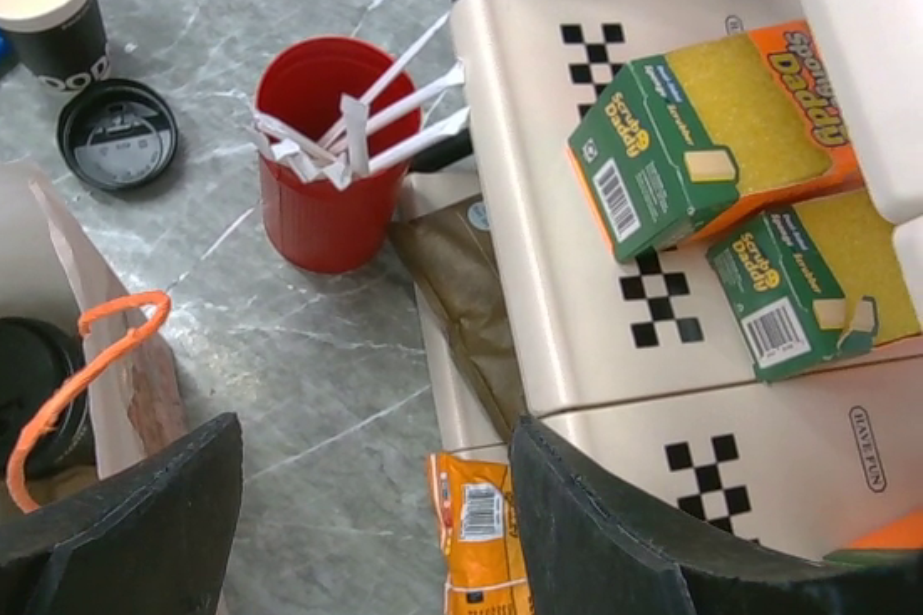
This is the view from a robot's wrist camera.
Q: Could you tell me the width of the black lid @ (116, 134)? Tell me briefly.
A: About 0.092 meters, judging by the image.
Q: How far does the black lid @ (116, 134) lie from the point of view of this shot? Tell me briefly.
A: Depth: 0.534 meters.
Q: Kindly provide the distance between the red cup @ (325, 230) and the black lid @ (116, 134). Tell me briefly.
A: It comes to 0.214 meters.
